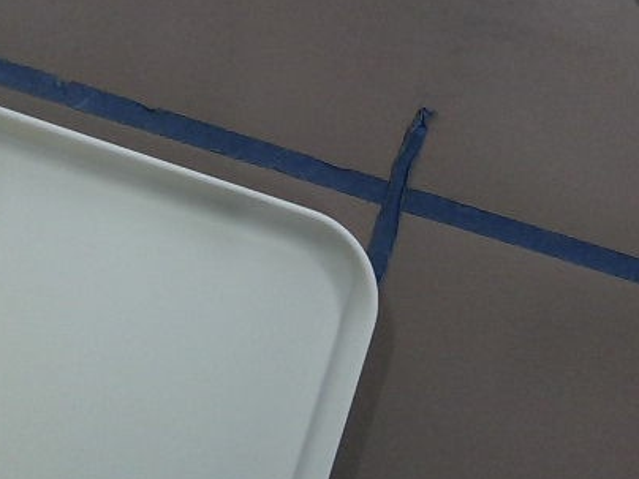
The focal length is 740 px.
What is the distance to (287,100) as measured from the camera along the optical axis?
0.937 feet

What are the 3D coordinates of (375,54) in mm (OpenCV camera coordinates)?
(22, -74, 291)

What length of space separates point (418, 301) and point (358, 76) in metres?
0.092

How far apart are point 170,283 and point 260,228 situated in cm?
3.9

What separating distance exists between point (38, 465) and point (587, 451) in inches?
8.21

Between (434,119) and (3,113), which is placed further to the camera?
(434,119)

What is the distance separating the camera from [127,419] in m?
0.271

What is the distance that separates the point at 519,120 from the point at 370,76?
2.50 inches

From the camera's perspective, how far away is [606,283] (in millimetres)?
300

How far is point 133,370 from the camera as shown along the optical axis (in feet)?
0.892

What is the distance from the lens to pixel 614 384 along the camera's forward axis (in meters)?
0.299

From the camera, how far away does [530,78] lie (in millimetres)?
299

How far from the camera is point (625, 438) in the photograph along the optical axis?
0.299m

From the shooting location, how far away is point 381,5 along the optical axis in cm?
29.2

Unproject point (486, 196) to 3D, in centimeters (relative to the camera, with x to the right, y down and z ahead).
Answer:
(6.7, -1.7, 29.5)

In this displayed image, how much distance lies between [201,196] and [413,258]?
0.281 feet

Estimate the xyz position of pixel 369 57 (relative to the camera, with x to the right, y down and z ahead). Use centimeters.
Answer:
(2.0, -7.3, 29.1)

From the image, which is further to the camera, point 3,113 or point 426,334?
point 426,334

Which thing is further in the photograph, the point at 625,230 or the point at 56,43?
the point at 625,230

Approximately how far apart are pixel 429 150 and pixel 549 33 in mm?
72

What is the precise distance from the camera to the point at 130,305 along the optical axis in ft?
0.894
